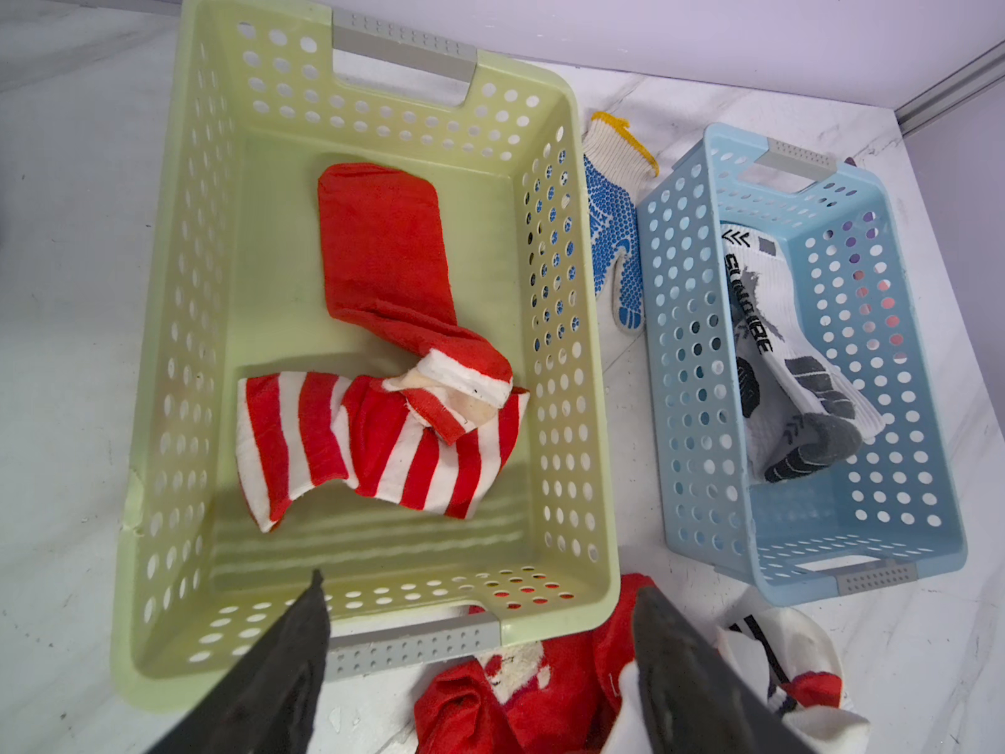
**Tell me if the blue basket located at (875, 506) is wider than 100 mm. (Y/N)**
Y

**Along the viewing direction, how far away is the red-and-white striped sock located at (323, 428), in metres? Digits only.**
0.215

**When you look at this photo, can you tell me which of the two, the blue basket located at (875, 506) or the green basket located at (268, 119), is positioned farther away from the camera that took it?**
blue basket

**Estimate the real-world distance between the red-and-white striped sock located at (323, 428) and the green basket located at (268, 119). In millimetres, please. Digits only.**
192

